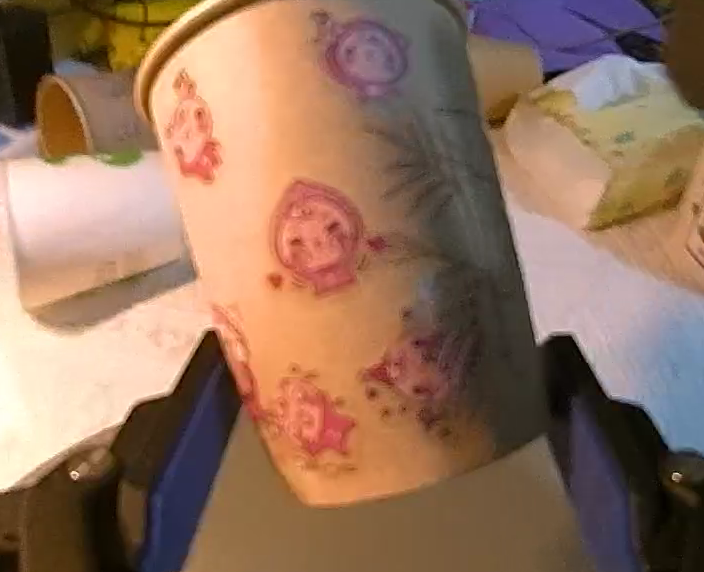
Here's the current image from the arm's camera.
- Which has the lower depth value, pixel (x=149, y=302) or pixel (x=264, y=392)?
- pixel (x=264, y=392)
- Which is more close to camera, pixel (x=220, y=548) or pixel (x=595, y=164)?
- pixel (x=220, y=548)
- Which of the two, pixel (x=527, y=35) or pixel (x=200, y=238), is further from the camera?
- pixel (x=527, y=35)
